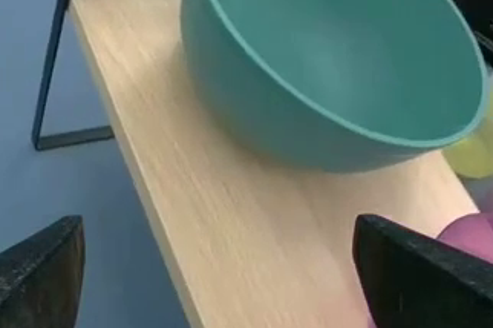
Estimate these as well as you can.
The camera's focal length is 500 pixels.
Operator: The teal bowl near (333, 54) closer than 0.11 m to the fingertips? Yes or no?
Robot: No.
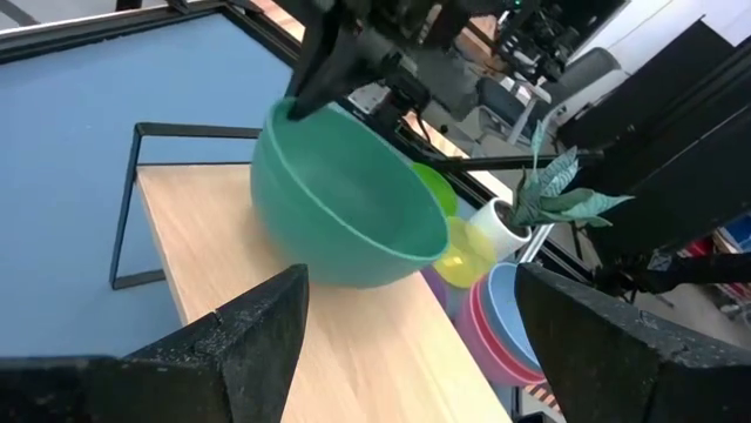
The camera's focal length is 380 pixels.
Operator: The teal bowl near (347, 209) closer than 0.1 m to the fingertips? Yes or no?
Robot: No.
